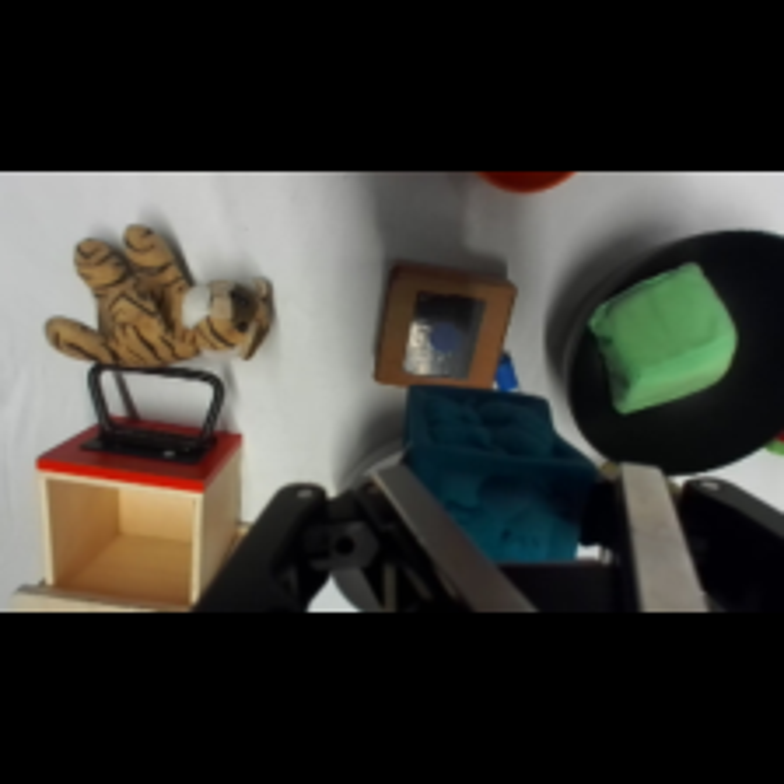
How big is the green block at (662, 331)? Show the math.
Actual span ≈ 9.4 cm
Opposite edges: (646, 281), (685, 397)
Apparent span = √((685 − 646)² + (397 − 281)²) = 122 px
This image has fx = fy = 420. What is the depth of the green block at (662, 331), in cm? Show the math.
Depth = focal length × actual span / apparent span = 420 × 9.4 / 122 = 32.4 cm
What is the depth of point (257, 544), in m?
0.092
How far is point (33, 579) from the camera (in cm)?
44.1
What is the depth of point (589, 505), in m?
0.120
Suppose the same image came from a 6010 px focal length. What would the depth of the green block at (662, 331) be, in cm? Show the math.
Depth = focal length × actual span / apparent span = 6010 × 9.4 / 122 = 463.1 cm
